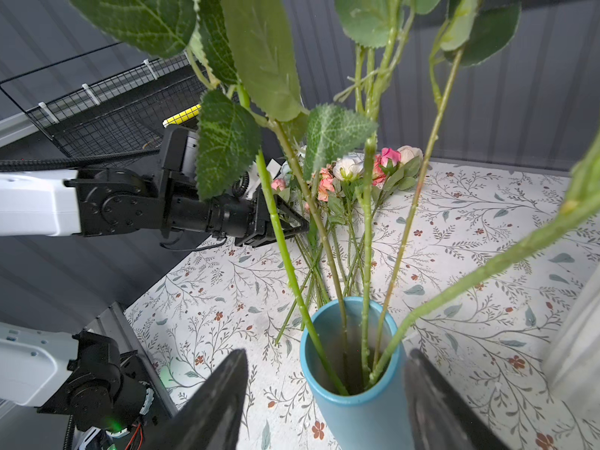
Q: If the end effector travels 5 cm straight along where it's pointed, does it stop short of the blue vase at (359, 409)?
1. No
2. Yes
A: 1. No
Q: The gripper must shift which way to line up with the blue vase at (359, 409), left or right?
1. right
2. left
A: 1. right
